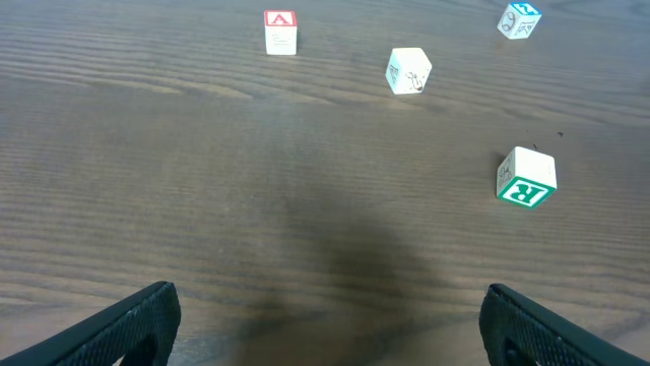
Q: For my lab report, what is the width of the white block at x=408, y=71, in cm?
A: around 4.1 centimeters
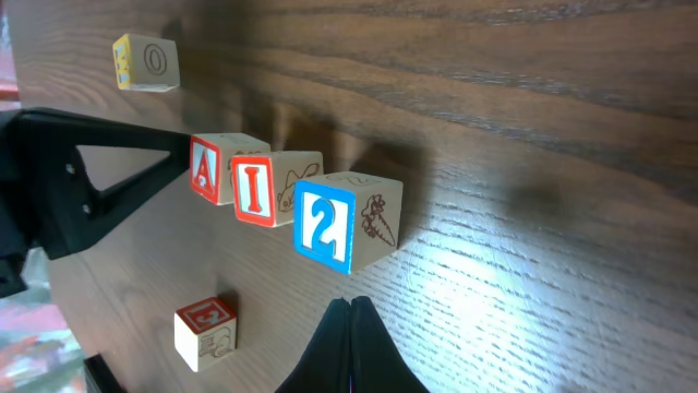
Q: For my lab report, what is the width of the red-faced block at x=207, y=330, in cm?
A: around 4.7 centimeters
